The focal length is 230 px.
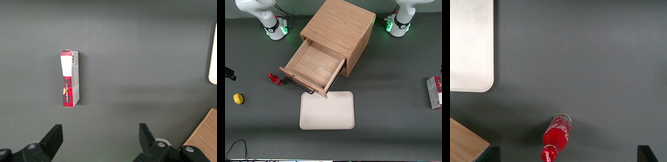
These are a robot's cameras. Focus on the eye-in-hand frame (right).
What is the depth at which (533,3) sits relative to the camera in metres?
0.580

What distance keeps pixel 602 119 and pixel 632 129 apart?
3.25 inches

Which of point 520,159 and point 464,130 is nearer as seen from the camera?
point 464,130

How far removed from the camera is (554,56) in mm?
592

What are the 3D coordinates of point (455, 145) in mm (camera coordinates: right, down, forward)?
(-169, 108, 406)

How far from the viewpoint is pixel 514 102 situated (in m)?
0.623

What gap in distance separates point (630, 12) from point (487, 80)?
1.319 ft

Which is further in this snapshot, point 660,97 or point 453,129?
point 660,97

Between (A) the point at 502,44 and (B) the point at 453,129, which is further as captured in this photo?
(A) the point at 502,44

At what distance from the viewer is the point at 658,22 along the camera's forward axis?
54.5 cm

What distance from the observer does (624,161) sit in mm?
607

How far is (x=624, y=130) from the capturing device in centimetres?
59.5

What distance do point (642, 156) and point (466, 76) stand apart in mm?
581

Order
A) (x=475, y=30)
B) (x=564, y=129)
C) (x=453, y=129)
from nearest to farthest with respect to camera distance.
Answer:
(x=453, y=129) < (x=564, y=129) < (x=475, y=30)

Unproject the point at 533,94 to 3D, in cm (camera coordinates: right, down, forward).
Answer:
(-6.3, 3.5, 61.3)

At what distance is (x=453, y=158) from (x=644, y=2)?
51.1cm

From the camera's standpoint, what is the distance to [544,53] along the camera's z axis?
0.594m

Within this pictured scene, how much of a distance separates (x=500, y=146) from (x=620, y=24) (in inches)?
17.68

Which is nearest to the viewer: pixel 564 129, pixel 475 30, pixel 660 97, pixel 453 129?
pixel 453 129

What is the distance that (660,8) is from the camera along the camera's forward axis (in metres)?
0.540

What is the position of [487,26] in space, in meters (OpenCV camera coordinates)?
(-0.178, -0.140, 0.603)

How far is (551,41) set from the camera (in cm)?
58.7

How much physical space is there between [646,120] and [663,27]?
0.785 ft
